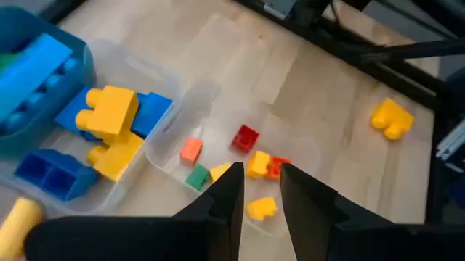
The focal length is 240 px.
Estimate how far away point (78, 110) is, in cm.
30.9
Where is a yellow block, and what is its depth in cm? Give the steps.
Position in the image: (391, 119)
Edges: (377, 108), (407, 132)
Span in the image = sqrt((407 - 377)**2 + (132 - 108)**2) = 38 px
Physical span ~ 6.9 cm
Distance from the camera = focal length * physical span / span in the image = 240 * 6.9 / 38 = 43.6 cm
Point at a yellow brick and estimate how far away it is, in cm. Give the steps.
Position in the image: (257, 167)
Edges: (254, 177), (263, 151)
Span in the image = sqrt((263 - 254)**2 + (177 - 151)**2) = 28 px
Physical span ~ 4.0 cm
Distance from the camera = focal length * physical span / span in the image = 240 * 4.0 / 28 = 34.3 cm
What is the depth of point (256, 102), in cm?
41.9
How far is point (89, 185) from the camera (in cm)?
29.0
